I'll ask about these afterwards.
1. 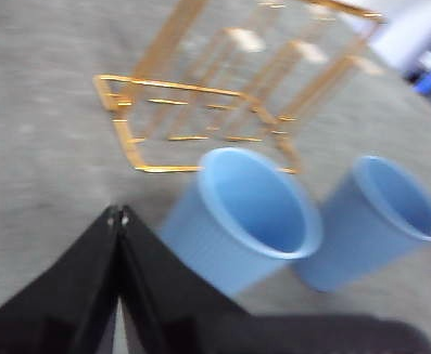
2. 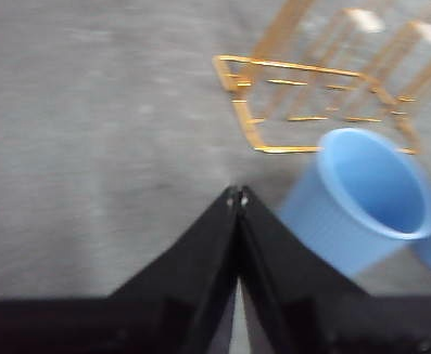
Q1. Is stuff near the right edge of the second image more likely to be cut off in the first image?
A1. no

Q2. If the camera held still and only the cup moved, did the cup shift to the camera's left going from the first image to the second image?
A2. no

